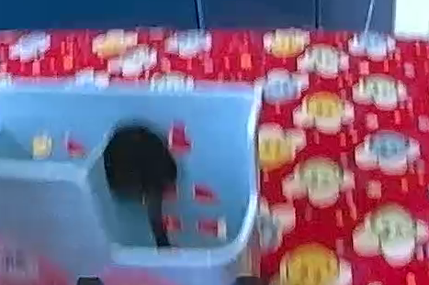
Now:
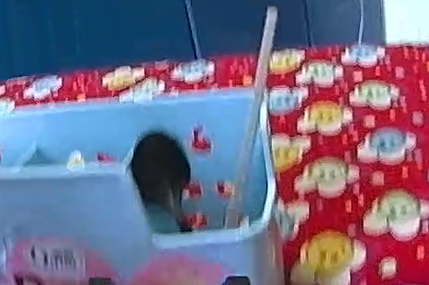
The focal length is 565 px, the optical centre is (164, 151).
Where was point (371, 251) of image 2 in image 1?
[358, 273]
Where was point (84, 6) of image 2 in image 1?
out of view
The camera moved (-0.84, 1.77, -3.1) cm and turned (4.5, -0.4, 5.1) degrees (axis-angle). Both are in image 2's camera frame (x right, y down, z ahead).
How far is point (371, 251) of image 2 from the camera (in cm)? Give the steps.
Match in image 1: (358, 273)
Lens distortion: too large to triangulate
Estimated depth ≈ 28.4 cm
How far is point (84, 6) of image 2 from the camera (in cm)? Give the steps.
Match in image 1: out of view, so can't triangulate
Estimated depth ≈ 92.3 cm
